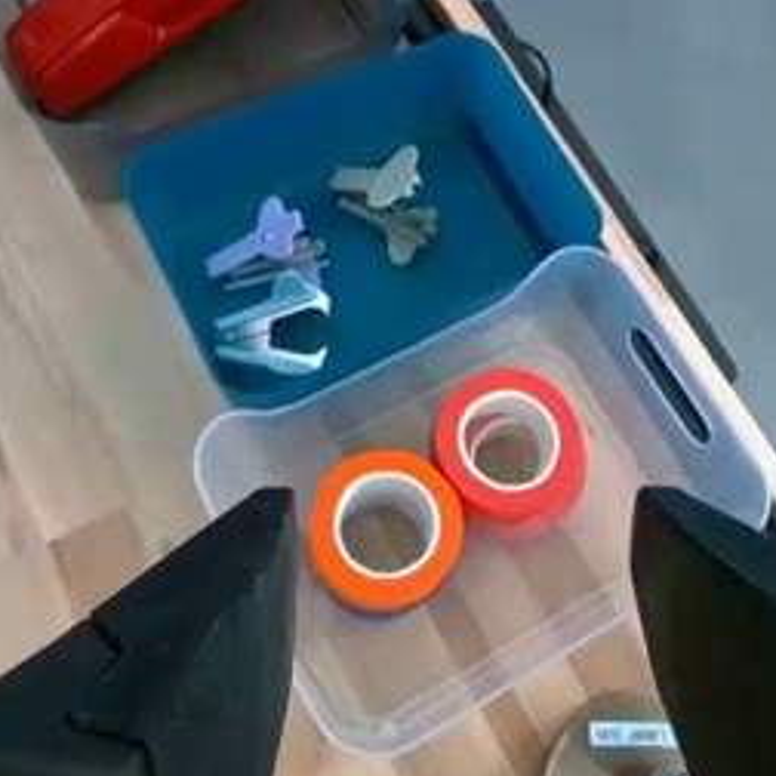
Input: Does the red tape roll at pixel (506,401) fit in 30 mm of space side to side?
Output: no
